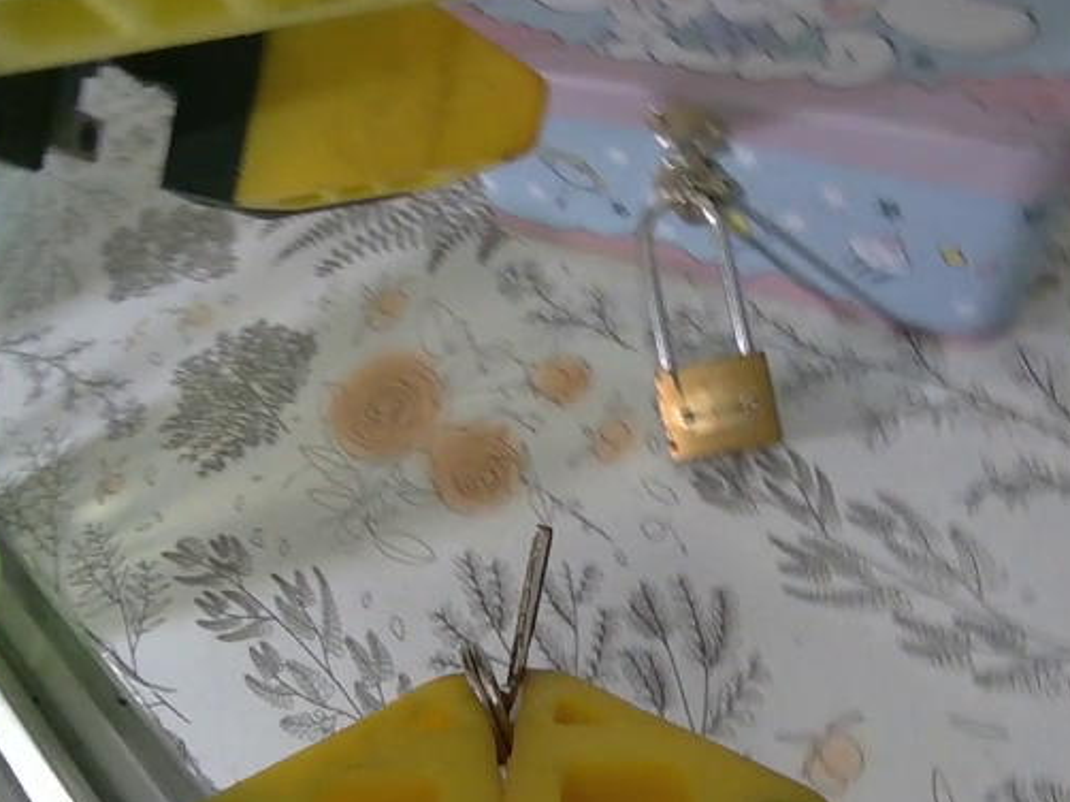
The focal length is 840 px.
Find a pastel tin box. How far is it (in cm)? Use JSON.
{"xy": [906, 56], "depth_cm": 18.9}
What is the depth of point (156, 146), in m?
0.389
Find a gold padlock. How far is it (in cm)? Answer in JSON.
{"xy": [719, 404], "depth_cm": 21.9}
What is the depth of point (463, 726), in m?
0.078
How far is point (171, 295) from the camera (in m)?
0.330
